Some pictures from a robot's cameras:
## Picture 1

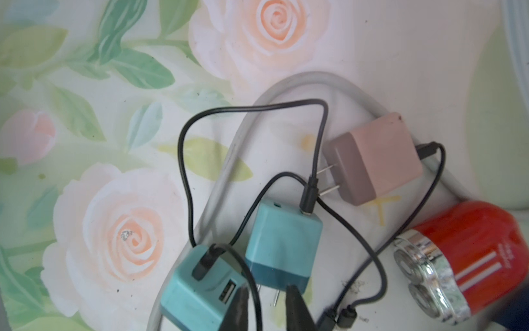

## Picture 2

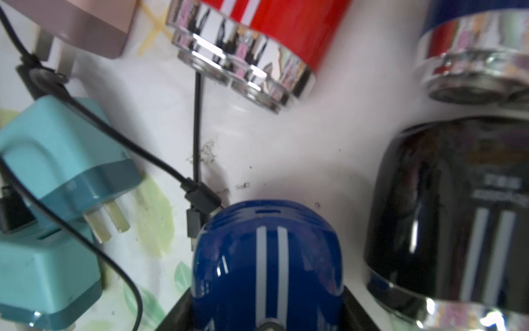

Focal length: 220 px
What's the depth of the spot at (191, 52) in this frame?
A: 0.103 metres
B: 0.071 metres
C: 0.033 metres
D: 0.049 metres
B
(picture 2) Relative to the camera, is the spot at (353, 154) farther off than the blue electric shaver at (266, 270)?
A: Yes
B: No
A
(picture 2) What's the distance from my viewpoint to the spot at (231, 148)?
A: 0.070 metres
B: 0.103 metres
B
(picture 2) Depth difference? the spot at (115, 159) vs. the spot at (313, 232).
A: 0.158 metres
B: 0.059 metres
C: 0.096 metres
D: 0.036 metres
D
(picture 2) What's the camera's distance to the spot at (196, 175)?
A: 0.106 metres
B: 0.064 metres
A
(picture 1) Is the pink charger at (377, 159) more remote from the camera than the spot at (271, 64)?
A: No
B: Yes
A
